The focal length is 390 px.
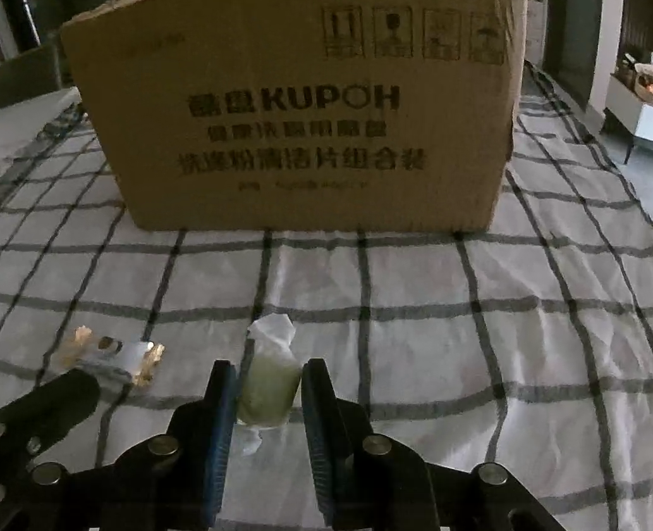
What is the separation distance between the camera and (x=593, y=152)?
291mm

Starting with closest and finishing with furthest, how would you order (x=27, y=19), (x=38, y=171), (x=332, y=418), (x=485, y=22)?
(x=332, y=418)
(x=485, y=22)
(x=38, y=171)
(x=27, y=19)

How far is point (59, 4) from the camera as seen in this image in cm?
115.9

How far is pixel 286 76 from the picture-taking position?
16.1 centimetres

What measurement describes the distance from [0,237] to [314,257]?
0.287 m

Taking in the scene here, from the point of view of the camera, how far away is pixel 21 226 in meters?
0.267

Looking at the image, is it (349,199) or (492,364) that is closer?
(492,364)

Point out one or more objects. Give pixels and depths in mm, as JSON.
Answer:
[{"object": "pale green wrapped snack", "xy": [267, 382], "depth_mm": 109}]

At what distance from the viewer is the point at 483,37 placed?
13.8 centimetres

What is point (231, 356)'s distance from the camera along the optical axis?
0.176 meters

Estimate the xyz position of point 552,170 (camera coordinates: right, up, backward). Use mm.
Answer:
(187, 75, -273)

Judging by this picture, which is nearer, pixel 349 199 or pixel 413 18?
pixel 413 18

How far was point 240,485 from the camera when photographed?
0.437 feet

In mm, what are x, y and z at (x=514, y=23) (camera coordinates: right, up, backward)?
(86, 103, -132)

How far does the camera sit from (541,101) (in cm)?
37.3

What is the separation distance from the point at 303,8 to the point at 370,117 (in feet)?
0.196

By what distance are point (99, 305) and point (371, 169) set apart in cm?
17.2

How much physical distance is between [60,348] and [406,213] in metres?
0.212
